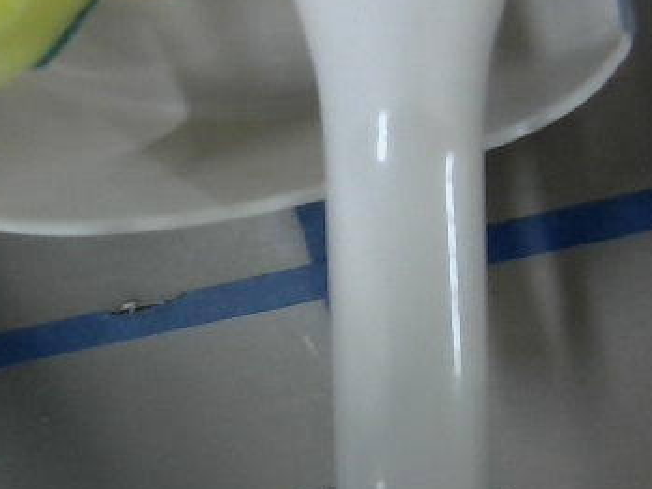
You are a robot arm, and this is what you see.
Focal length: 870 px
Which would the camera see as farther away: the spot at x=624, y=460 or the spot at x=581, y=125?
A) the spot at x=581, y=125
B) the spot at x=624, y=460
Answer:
B
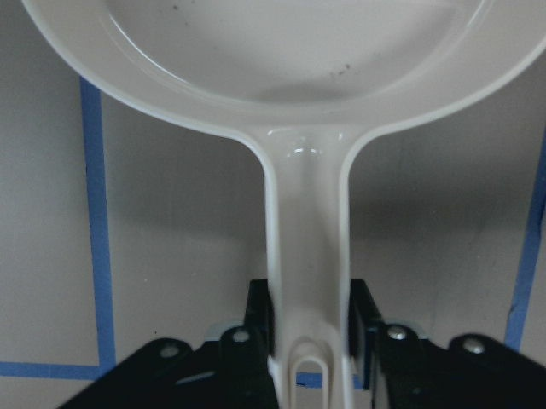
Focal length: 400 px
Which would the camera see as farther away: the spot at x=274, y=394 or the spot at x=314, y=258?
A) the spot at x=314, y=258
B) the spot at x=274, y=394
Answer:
A
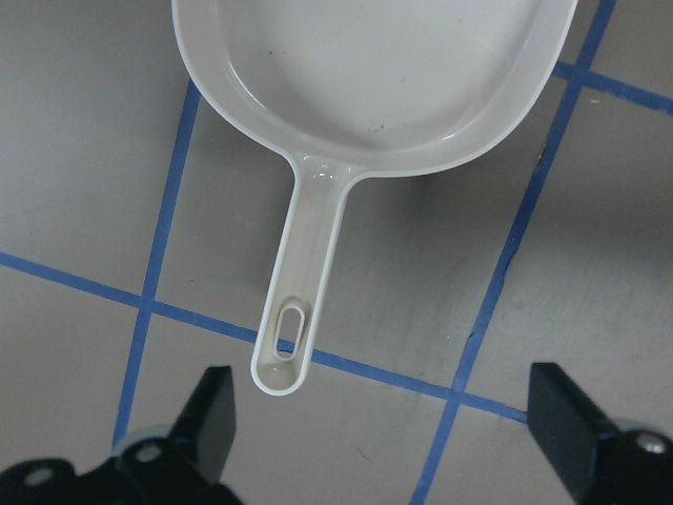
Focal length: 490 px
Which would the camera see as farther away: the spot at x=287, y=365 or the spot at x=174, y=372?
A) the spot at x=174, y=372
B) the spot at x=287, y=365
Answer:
A
